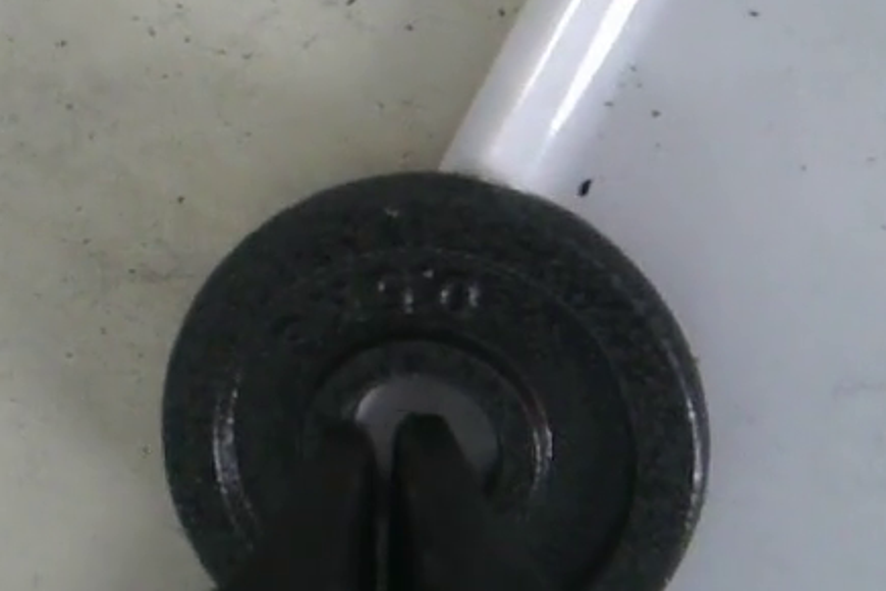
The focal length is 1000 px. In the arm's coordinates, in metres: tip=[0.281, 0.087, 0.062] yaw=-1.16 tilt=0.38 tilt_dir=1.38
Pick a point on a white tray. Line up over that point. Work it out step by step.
White tray: at (876, 143)
Spot straight below the gripper: (460, 378)
Gap right in the picture ≈ 0.062 m
Gap up in the picture ≈ 0.039 m
Picture right, in the arm's axes = (cos(yaw), sin(yaw)) = (cos(-1.16), sin(-1.16)) = (0.399, -0.917)
Picture up, in the arm's axes = (-sin(yaw), cos(yaw)) = (0.917, 0.399)
Move = gap right × picture right + gap up × picture up = 0.062 × (0.399, -0.917) + 0.039 × (0.917, 0.399) = (0.061, -0.041) m
Target = tip + move = (0.281, 0.087) + (0.061, -0.041) = (0.342, 0.046) m
Length of the move = √(0.061² + (-0.041)²) = 0.073 m
Lined up already (within 0.02 m)? 0.073 ≥ 0.02, so no
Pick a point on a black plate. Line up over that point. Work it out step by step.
Black plate: at (550, 329)
Spot straight below the gripper: (460, 378)
Gap right in the picture ≈ 0.013 m
Gap up in the picture ≈ 0.008 m
Picture right, in the arm's axes = (cos(yaw), sin(yaw)) = (cos(-1.16), sin(-1.16)) = (0.399, -0.917)
Picture up, in the arm's axes = (-sin(yaw), cos(yaw)) = (0.917, 0.399)
Move = gap right × picture right + gap up × picture up = 0.013 × (0.399, -0.917) + 0.008 × (0.917, 0.399) = (0.013, -0.009) m
Target = tip + move = (0.281, 0.087) + (0.013, -0.009) = (0.294, 0.078) m
Length of the move = √(0.013² + (-0.009)²) = 0.016 m
Lined up already (within 0.02 m)? 0.016 < 0.02, so yes
